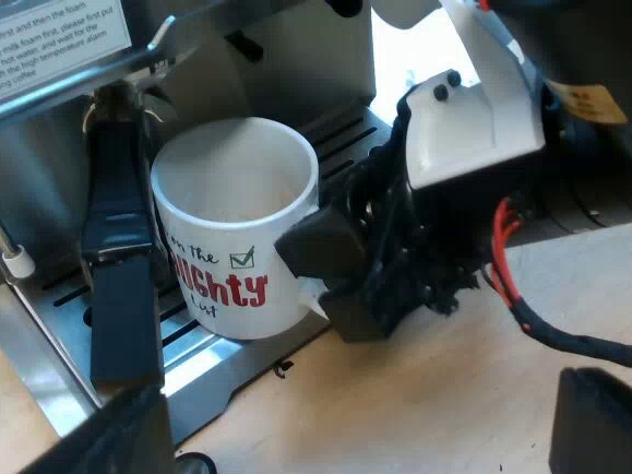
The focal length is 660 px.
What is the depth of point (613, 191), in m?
0.205
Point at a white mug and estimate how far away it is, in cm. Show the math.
Pixel: (235, 180)
Edges: (221, 121), (274, 334)
Size in the image = √((274 − 221)² + (334 − 121)²) = 219 px
Physical size ≈ 11.9 cm
Depth = focal length × physical size ÷ size in the image = 660 × 11.9 ÷ 219 = 35.9 cm
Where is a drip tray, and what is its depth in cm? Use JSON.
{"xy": [207, 366], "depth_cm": 36.8}
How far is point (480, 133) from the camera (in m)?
0.219
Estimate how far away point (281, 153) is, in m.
0.348
